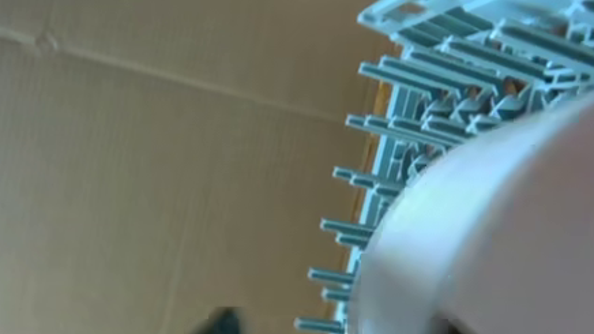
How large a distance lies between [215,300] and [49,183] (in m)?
0.251

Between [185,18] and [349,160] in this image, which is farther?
[349,160]

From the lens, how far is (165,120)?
1.838ft

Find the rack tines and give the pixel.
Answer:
[428,89]

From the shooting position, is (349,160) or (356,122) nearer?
(356,122)

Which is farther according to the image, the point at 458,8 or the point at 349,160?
the point at 349,160

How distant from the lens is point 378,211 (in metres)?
0.501

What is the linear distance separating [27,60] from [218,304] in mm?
375

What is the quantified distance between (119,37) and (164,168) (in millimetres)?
164

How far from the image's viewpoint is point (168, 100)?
55.8 centimetres

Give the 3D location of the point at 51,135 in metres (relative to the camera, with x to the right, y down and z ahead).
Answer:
(-0.288, -0.037, 0.533)

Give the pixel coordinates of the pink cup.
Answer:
(590, 226)

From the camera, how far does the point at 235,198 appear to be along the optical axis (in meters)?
0.590

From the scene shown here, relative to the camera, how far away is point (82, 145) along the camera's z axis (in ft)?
1.776

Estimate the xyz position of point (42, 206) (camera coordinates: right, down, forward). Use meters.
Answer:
(-0.301, 0.047, 0.539)

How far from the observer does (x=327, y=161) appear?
0.612 meters

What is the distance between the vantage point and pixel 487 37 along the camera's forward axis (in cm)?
37.2

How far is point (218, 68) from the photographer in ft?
1.863

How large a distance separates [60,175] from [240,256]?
241mm
